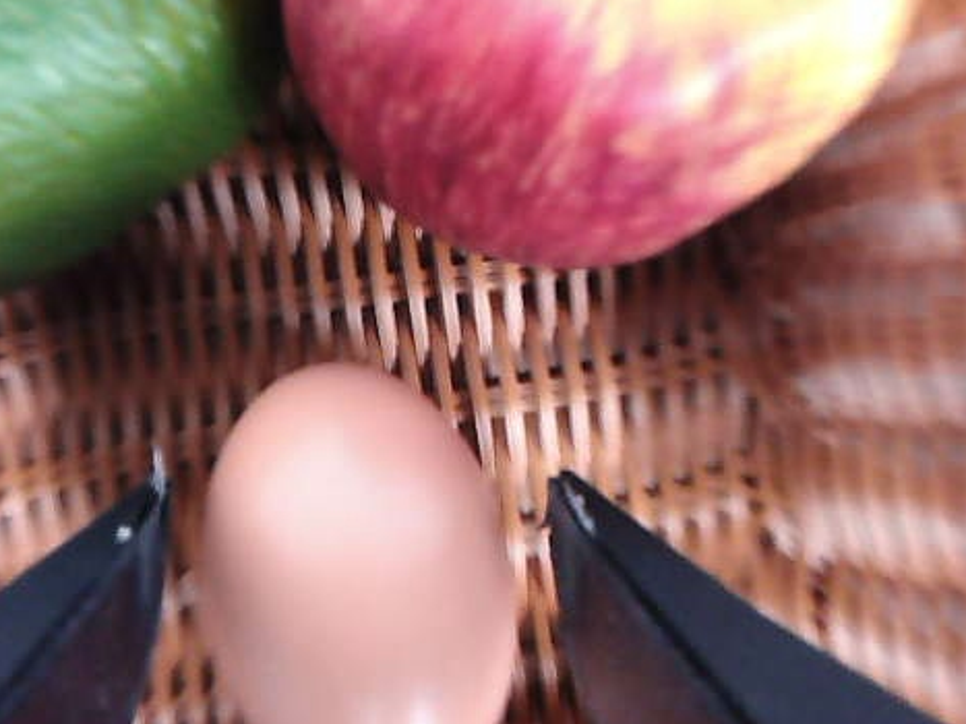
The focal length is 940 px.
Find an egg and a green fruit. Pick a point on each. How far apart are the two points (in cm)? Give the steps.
Egg: at (358, 619), depth ≈ 11.7 cm
Green fruit: at (27, 40), depth ≈ 10.6 cm
Difference in the image plane ≈ 7.8 cm
Depth difference = 11.7 - 10.6 = 1.1 cm
Distance = √(difference in the image plane² + depth difference²) = √(7.8² + 1.1²) = 7.9 cm
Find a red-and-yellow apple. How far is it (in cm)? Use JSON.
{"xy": [584, 9], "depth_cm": 8.5}
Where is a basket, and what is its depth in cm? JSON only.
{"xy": [782, 387], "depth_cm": 14.4}
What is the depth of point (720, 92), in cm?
8.8
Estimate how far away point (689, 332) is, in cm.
15.2
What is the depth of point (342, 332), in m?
0.155
